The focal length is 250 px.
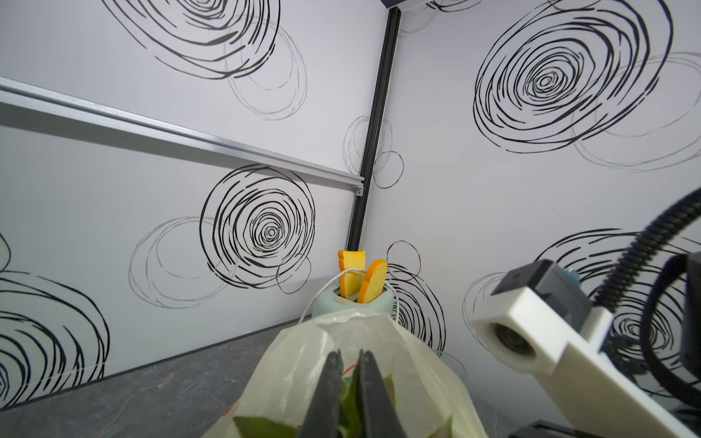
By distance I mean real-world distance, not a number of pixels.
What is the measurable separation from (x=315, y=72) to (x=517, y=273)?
67.7 centimetres

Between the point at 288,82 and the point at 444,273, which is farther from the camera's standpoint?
the point at 444,273

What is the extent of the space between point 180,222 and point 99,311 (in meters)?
0.192

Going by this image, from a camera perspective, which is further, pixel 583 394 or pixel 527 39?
pixel 527 39

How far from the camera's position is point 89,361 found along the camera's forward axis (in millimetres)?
435

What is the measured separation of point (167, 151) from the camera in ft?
1.544

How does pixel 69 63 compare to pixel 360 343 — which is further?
pixel 69 63

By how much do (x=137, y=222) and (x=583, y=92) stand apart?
0.906 metres

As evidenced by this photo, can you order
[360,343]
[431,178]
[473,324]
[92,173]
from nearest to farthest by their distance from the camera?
1. [360,343]
2. [473,324]
3. [92,173]
4. [431,178]

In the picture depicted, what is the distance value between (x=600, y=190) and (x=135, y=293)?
92.0 centimetres

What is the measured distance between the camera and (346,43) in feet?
2.345

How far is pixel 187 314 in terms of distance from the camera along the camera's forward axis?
0.545 m

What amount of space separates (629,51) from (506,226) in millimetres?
363

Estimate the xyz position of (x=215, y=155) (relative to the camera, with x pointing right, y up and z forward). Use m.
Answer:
(-0.290, 0.127, 0.533)

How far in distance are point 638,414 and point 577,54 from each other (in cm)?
66.8

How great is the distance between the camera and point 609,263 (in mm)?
465

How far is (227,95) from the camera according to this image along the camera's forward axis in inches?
20.56

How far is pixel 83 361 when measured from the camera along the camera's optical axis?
430 mm

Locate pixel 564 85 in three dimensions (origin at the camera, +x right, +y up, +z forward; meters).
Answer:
(0.452, 0.264, 0.527)

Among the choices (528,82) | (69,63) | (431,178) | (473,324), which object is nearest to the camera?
(473,324)

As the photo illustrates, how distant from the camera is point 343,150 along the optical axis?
0.788 m

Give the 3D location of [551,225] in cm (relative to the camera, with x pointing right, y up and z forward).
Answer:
(42.7, -1.3, 52.7)

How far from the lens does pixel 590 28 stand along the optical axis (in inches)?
19.88
